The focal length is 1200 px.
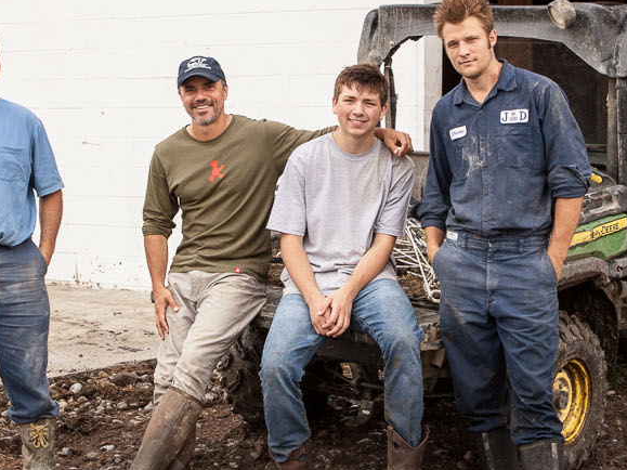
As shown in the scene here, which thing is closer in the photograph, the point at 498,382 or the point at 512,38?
the point at 498,382

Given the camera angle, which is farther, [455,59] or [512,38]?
[512,38]

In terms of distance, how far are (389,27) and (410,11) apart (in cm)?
14

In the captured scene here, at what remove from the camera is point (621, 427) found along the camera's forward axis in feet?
19.0

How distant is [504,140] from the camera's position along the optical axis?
4.17m

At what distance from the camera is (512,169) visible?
4153mm

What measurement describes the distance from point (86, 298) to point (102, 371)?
2.64m

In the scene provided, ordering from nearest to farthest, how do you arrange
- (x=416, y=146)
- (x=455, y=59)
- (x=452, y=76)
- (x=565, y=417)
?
1. (x=455, y=59)
2. (x=565, y=417)
3. (x=416, y=146)
4. (x=452, y=76)

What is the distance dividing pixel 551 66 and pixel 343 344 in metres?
2.34

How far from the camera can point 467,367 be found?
4.27 metres

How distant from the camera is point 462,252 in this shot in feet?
13.9

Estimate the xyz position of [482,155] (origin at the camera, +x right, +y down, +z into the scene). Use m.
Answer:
(0.60, -0.28, 4.20)

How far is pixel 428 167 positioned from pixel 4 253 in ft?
5.70

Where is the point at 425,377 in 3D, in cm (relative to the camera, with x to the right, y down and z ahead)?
(43, 54, 459)

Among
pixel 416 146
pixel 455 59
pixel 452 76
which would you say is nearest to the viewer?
pixel 455 59

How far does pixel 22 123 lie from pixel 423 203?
1727mm

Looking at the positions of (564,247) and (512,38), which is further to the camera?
(512,38)

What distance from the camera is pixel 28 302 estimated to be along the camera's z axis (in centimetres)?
495

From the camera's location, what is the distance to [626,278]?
5602 millimetres

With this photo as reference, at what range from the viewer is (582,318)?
527cm

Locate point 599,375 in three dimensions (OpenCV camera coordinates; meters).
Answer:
(1.21, 0.59, 5.07)

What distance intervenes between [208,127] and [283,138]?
1.08ft

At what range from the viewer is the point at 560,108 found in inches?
163
